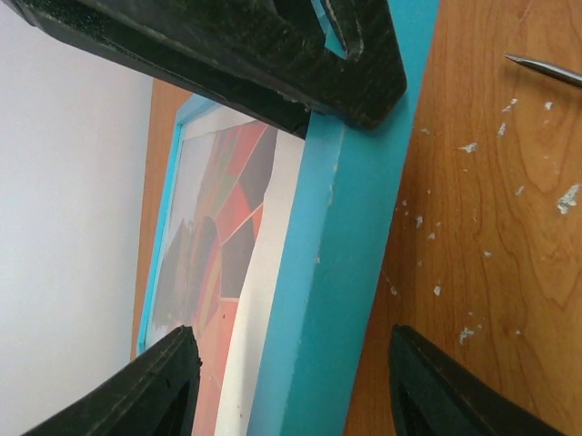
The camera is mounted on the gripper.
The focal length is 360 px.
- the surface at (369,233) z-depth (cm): 8.8
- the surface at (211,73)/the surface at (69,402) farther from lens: surface at (69,402)
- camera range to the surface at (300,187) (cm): 9.6
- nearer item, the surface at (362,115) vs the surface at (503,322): surface at (362,115)
